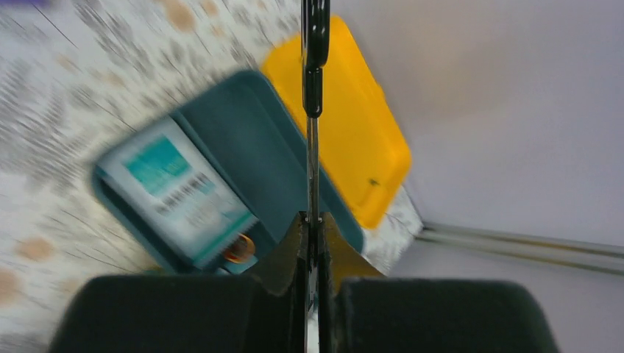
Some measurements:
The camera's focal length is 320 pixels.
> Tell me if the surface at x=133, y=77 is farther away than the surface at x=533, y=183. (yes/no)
no
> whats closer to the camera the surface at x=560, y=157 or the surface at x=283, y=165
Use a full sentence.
When the surface at x=560, y=157 and the surface at x=283, y=165 are compared by distance to the camera, the closer is the surface at x=283, y=165.
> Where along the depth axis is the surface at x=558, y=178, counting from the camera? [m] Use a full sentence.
The surface at x=558, y=178 is at a depth of 0.371 m.
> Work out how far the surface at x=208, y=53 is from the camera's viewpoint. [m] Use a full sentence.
Measured from the camera, the surface at x=208, y=53 is 0.367 m away.
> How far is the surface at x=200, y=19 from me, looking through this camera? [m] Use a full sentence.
The camera's distance to the surface at x=200, y=19 comes out to 0.363 m.
